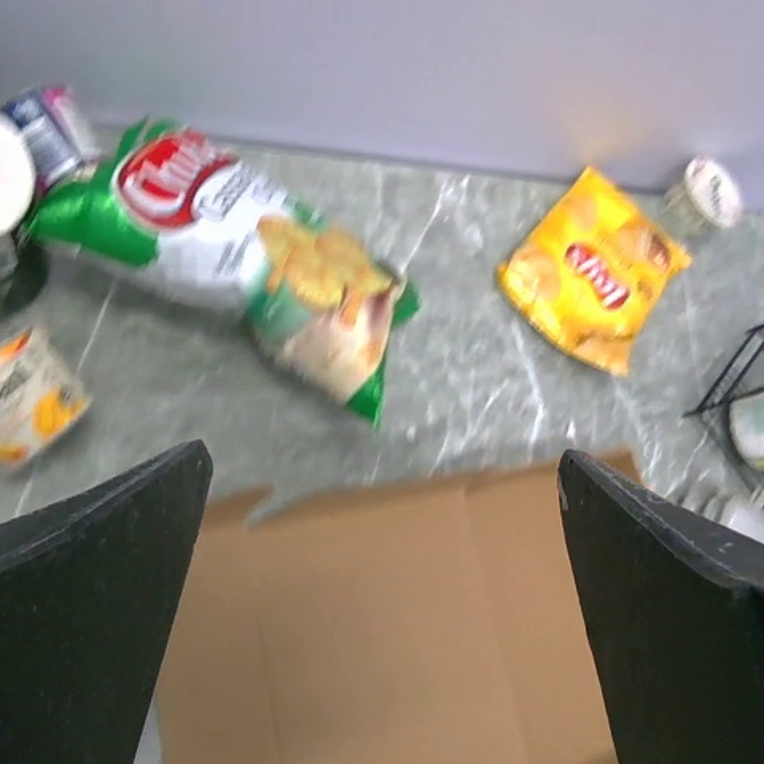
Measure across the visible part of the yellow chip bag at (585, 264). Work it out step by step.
Real size ≈ 15.6 cm
Edge pixels: (538, 223), (645, 318)
Apparent size = sqrt((645 - 538)^2 + (318 - 223)^2) = 143 px
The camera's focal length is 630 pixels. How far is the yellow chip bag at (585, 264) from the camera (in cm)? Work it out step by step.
Distance = focal length * real size / apparent size = 630 * 15.6 / 143 = 68.7 cm
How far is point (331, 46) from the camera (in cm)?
47.1
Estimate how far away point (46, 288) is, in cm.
44.5
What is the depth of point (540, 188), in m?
0.707
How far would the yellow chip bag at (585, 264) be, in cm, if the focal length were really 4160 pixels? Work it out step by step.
Distance = focal length * real size / apparent size = 4160 * 15.6 / 143 = 453.8 cm
